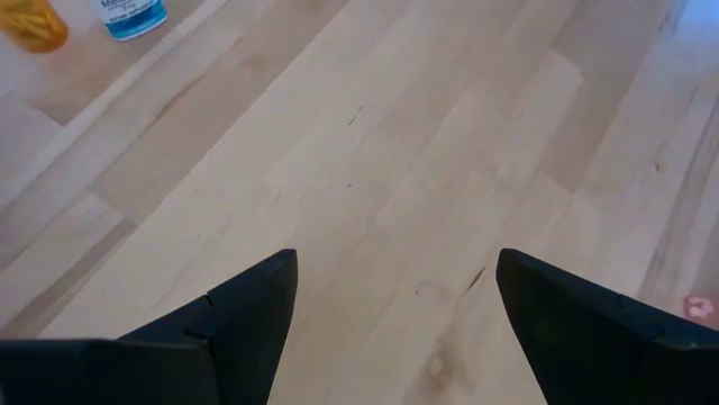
Q1. How far does the hand need to go straight ahead to be even with the orange bottle? Measure in inches.
A1. 8 in

Q2. Which way is the orange bottle from the gripper, left or right?
A2. left

